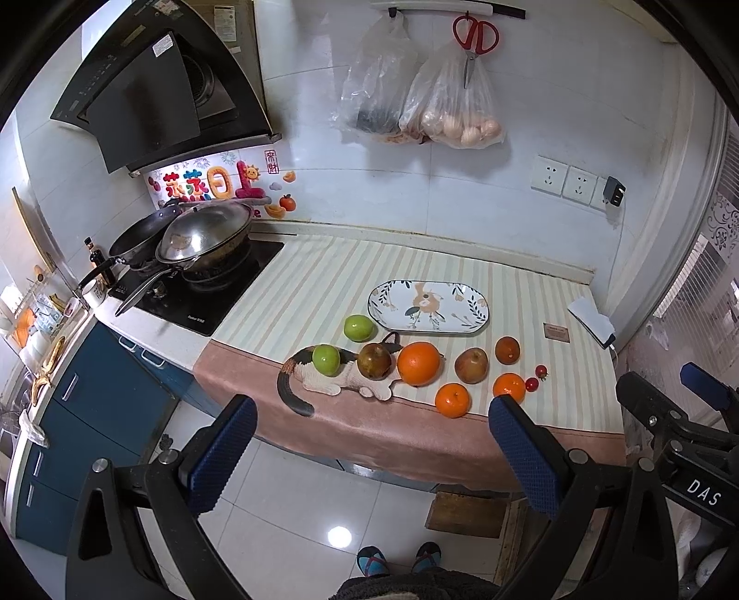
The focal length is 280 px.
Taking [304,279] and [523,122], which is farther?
[304,279]

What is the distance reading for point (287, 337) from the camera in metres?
0.623

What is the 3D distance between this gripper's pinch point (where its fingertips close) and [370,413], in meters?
0.392

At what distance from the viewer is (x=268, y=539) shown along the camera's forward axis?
0.860 meters

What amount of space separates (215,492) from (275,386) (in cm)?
49.1

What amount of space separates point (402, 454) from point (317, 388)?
20.9cm

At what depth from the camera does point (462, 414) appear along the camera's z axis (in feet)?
1.507

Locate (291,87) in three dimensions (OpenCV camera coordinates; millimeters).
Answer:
(-213, -599, 552)

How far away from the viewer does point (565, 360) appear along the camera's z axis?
1.756ft

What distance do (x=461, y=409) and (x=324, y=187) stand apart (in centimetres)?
69.7

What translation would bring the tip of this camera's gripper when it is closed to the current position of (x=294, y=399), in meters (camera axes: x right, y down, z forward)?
(-0.148, 0.132, 0.386)

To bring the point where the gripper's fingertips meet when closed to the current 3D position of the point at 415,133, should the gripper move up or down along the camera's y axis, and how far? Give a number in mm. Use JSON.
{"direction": "up", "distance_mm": 413}

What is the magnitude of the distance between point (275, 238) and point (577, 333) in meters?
0.965

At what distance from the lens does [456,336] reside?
0.603 meters

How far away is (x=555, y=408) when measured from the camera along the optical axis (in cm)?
46.2

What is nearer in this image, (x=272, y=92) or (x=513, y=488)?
(x=513, y=488)

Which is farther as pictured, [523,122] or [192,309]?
[192,309]

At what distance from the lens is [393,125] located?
504 millimetres

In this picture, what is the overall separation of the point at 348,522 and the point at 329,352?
885 mm

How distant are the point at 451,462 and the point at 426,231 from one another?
2.022 ft

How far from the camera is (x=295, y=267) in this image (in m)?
0.798

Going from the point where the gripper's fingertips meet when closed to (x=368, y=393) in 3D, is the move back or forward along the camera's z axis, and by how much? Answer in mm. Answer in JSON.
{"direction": "forward", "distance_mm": 391}

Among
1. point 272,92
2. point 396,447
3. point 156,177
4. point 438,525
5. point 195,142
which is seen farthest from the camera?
point 156,177

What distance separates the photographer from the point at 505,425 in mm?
99

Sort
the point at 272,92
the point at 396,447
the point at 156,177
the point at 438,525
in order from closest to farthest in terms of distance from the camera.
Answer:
the point at 396,447, the point at 272,92, the point at 438,525, the point at 156,177

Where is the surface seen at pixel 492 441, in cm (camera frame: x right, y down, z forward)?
(21.7, 22.9, 43.6)

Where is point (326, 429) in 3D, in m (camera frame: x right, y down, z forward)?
(-0.084, 0.221, 0.500)
